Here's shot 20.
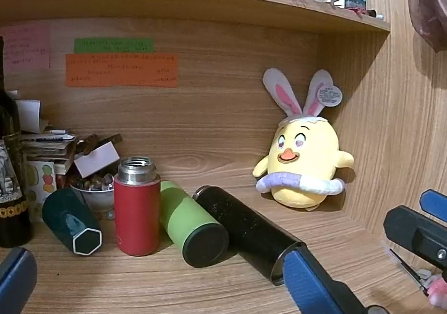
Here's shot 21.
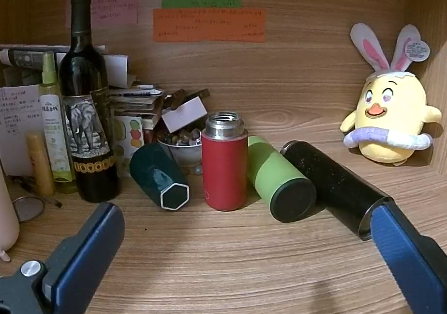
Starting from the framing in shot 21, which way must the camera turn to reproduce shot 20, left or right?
right
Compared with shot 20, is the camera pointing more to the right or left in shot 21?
left
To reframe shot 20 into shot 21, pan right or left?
left
